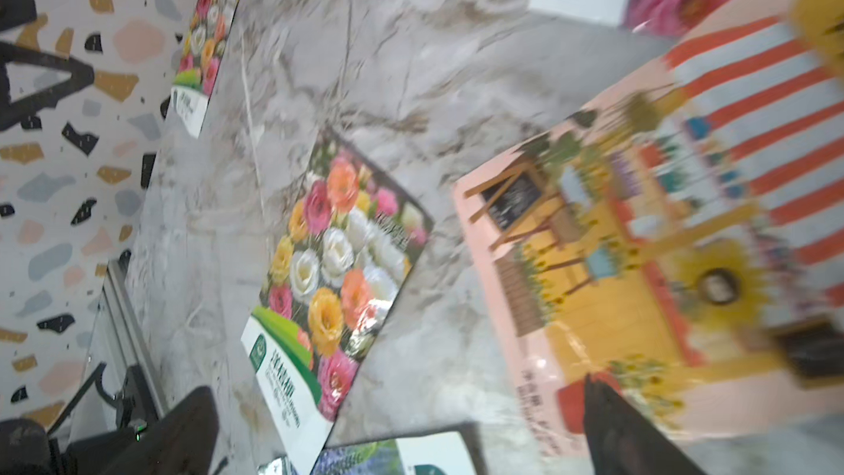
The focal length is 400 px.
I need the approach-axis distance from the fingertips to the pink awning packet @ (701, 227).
around 47 millimetres
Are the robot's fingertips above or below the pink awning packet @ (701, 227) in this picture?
below
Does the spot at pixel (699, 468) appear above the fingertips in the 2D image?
no
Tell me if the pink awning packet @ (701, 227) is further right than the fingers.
yes
